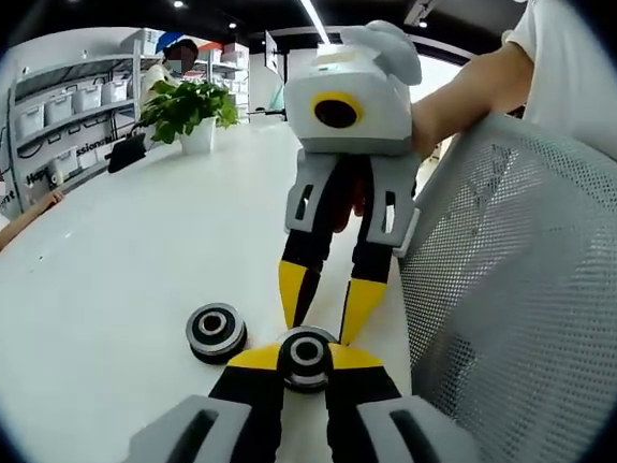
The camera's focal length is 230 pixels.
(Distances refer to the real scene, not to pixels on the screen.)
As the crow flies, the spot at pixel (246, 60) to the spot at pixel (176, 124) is 446.7 centimeters.
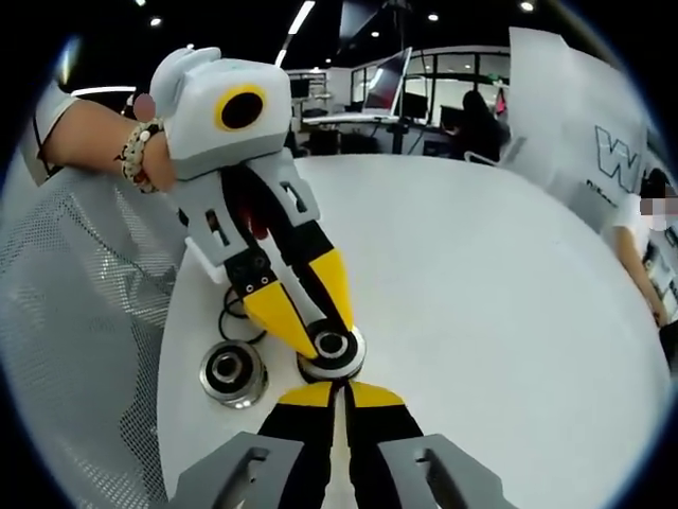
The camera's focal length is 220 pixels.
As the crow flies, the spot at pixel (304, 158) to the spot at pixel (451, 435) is 57.6 centimeters.
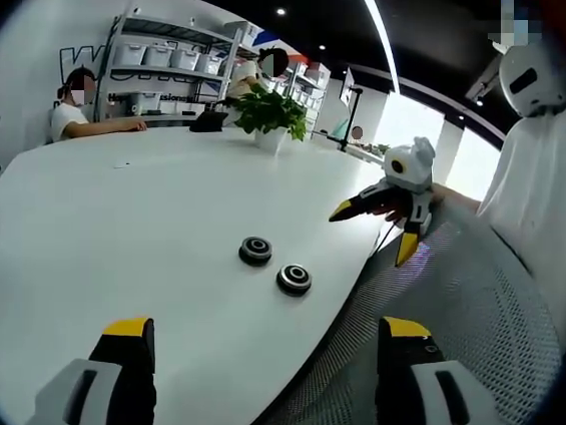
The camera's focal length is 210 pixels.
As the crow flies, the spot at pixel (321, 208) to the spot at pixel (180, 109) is 254.6 centimeters.
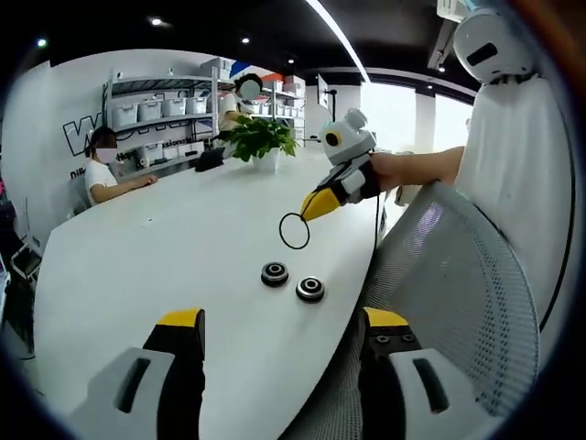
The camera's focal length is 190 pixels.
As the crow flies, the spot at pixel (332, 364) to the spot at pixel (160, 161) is 251.7 centimeters.
